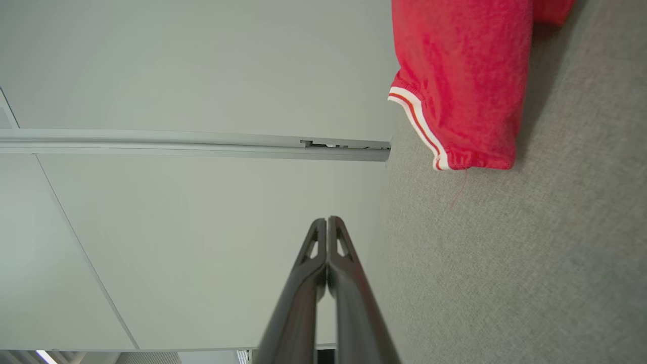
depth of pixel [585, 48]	11 centimetres.
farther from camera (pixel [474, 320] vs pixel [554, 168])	Pixel [474, 320].
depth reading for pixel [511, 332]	15 centimetres.
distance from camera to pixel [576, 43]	12 centimetres.
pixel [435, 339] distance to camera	25 centimetres.
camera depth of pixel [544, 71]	14 centimetres.
